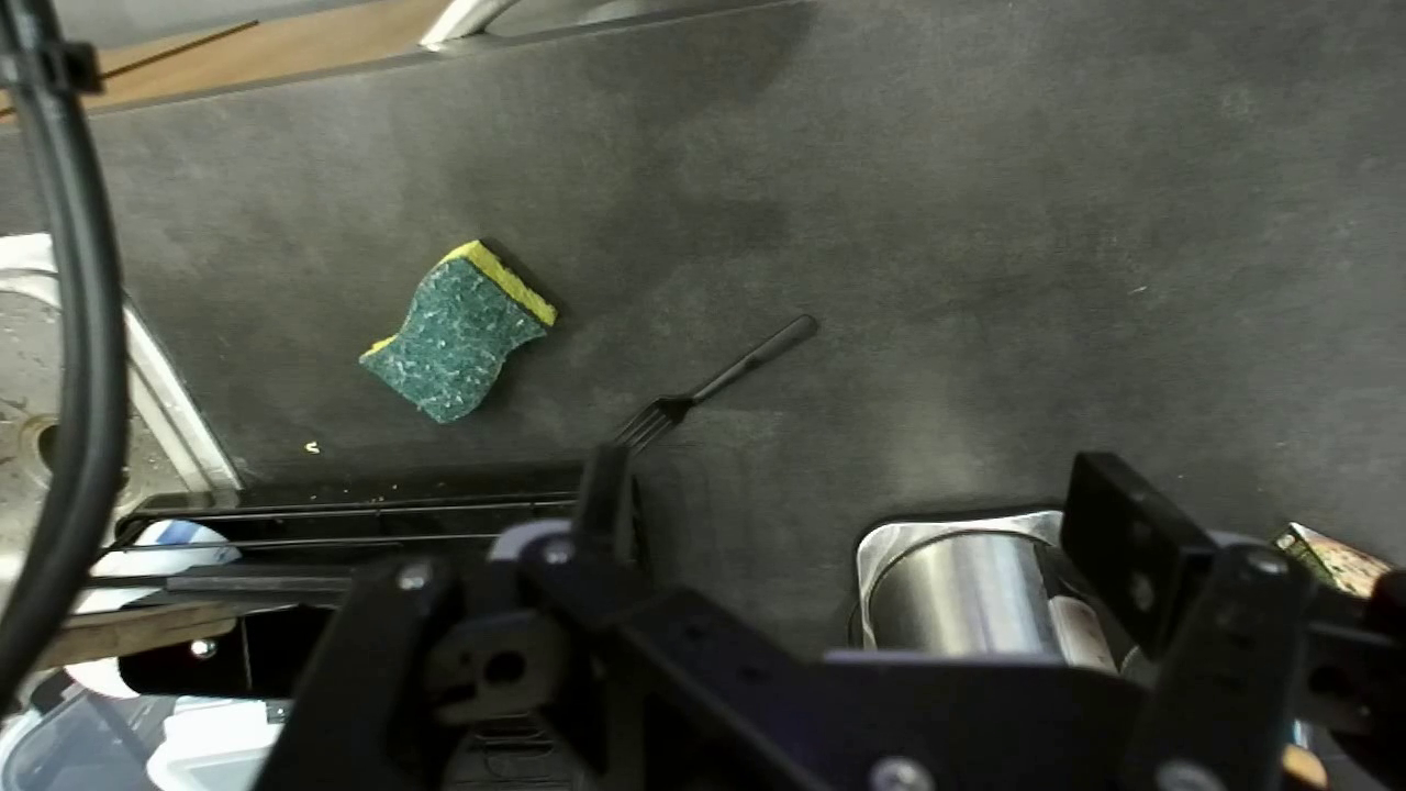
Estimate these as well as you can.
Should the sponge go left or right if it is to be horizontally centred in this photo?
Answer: right
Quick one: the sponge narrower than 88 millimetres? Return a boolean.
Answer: true
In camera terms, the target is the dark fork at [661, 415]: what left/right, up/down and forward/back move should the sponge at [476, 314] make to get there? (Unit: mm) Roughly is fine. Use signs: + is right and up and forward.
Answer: 110, -63, 56
